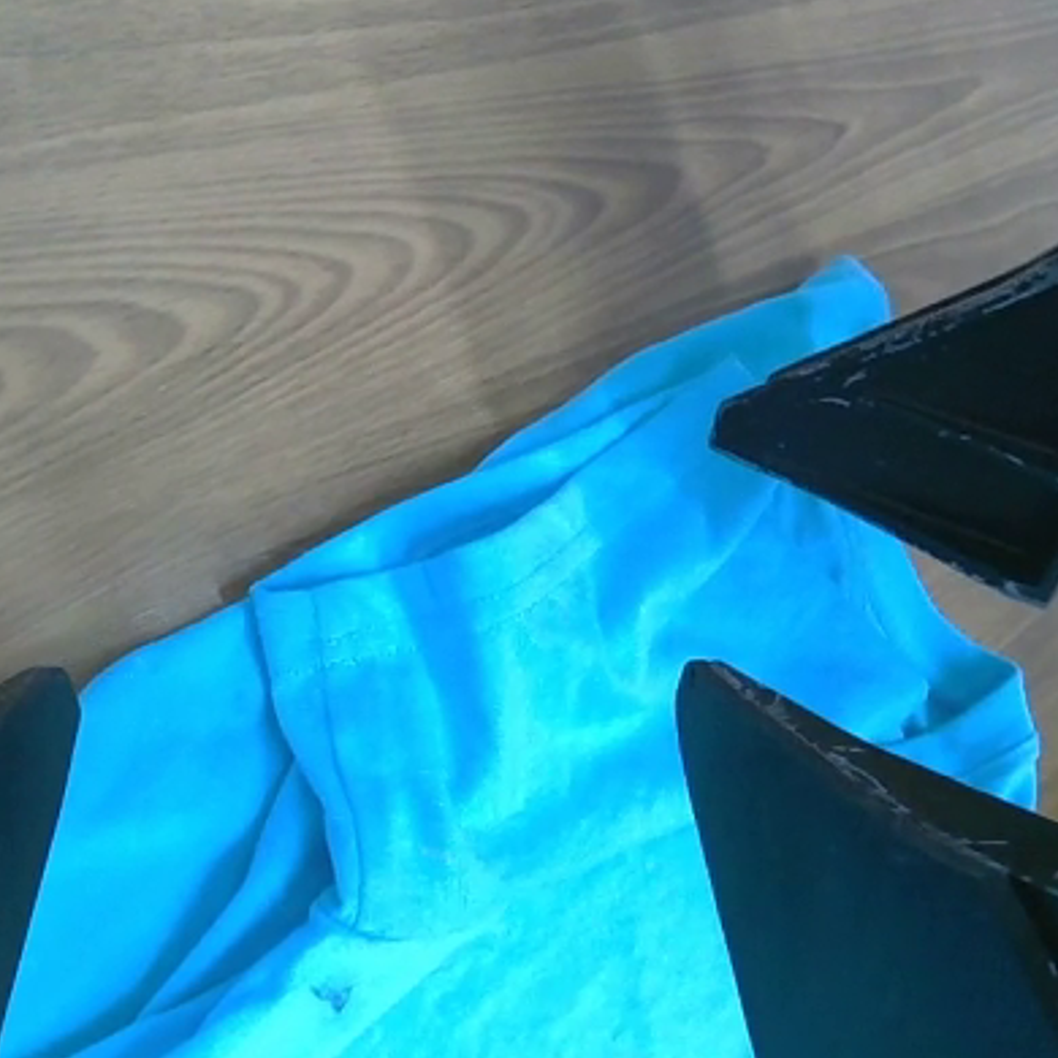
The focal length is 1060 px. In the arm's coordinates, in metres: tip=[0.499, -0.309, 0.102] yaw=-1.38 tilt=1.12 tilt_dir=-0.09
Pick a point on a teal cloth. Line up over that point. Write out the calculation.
Teal cloth: pixel (378, 945)
Going straight down, the gripper lands at: (163, 690)
Error right in the image ≈ 0.041 m
Error up in the image ≈ -0.054 m
Image right, in the arm's axes = (cos(yaw), sin(yaw)) = (cos(-1.38), sin(-1.38)) = (0.190, -0.982)
Image up, in the arm's axes = (-sin(yaw), cos(yaw)) = (0.982, 0.190)
Move = error right * image right + error up * image up = 0.041 * (0.190, -0.982) + (-0.054) * (0.982, 0.190) = (-0.045, -0.051) m
Target = tip + move = (0.499, -0.309) + (-0.045, -0.051) = (0.454, -0.360) m
Distance to move = sqrt((-0.045)^2 + (-0.051)^2) = 0.068 m
Lined up to begin with (within 0.02 m)? 0.068 >= 0.02, so no
